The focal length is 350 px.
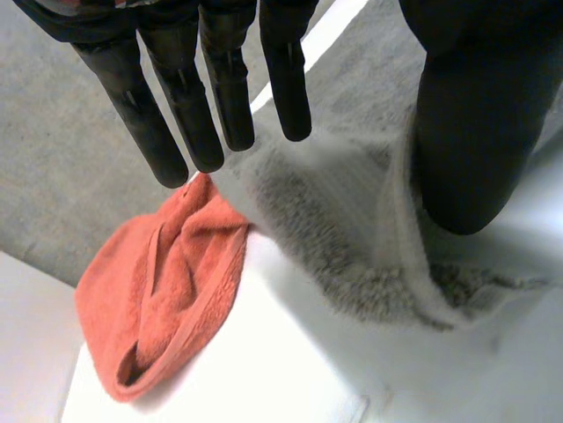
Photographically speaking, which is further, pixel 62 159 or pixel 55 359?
pixel 62 159

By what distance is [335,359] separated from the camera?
0.147m

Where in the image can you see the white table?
(290, 361)

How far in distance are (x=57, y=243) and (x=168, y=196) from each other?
202mm

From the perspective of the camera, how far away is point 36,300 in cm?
51.7

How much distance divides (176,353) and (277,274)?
0.083 m

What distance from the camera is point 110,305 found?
328 millimetres

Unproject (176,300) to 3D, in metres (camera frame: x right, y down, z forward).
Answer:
(-0.078, 0.063, 0.253)

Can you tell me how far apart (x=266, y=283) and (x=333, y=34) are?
405mm

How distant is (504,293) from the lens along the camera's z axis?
11.2 cm

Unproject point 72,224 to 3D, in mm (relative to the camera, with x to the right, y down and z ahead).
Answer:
(-364, 17, 595)

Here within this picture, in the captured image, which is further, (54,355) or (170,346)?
(54,355)

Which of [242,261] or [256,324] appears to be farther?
[242,261]

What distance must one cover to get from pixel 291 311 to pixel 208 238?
0.438 ft

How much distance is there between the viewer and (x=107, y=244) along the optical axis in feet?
1.459

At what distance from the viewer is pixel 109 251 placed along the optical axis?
42.9 centimetres

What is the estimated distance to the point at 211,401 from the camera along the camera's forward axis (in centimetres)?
19.2

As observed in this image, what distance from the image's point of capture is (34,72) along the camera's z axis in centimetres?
52.6
